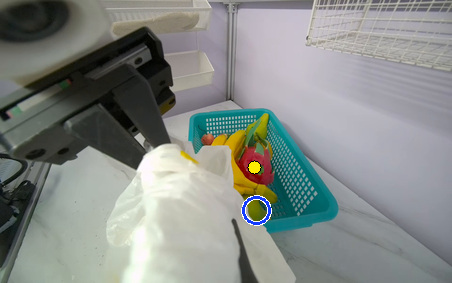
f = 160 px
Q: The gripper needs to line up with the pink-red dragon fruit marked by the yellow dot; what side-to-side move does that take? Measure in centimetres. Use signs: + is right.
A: +7.2
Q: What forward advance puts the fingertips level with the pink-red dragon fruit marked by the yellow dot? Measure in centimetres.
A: 22.1
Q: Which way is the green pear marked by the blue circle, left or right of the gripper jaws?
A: right
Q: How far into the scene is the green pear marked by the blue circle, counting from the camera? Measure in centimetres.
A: 30.4
